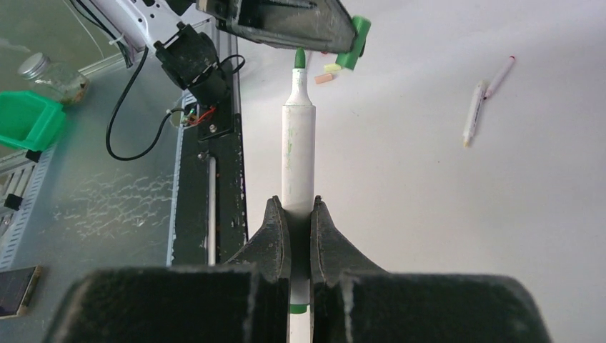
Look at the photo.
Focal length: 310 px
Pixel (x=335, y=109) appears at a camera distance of 50 cm.
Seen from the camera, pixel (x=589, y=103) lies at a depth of 38 cm.
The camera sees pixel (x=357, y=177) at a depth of 43 cm.
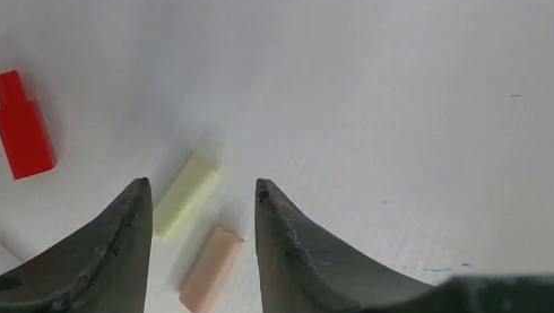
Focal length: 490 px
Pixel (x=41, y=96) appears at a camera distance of 15 cm.
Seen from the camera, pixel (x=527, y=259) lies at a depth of 22 cm.
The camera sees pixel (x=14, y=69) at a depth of 15 cm.
